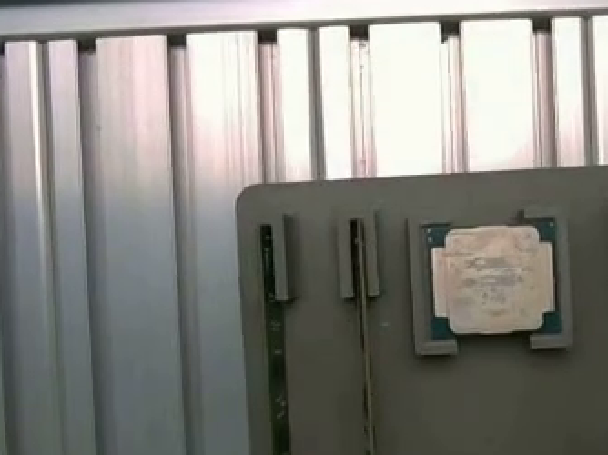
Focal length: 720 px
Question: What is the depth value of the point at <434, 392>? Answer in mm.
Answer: 295 millimeters

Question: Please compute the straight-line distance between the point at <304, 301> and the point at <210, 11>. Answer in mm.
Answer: 133 millimeters

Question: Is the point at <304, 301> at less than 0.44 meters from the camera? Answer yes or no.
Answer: yes

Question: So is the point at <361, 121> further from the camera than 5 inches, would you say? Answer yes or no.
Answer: yes

